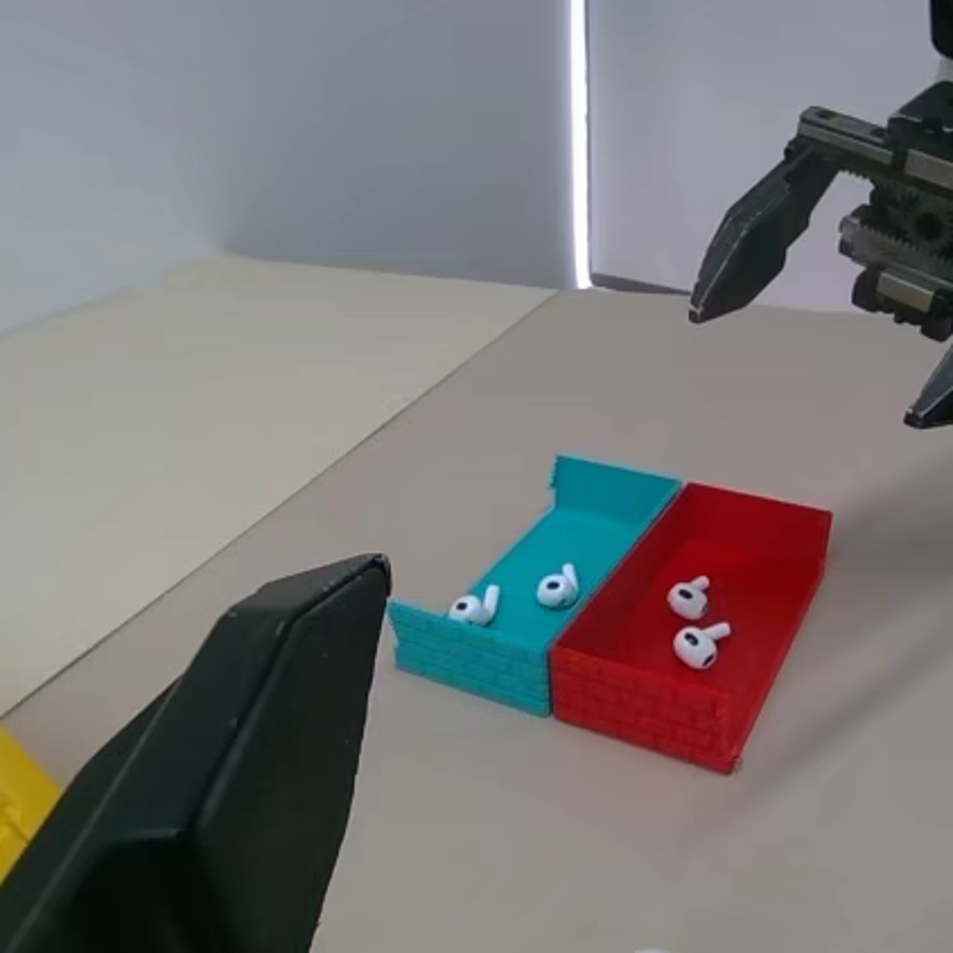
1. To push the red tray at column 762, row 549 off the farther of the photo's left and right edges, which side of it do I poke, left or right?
right
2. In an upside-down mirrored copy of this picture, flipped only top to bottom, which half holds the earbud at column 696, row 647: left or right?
right
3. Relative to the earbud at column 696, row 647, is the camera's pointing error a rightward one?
no
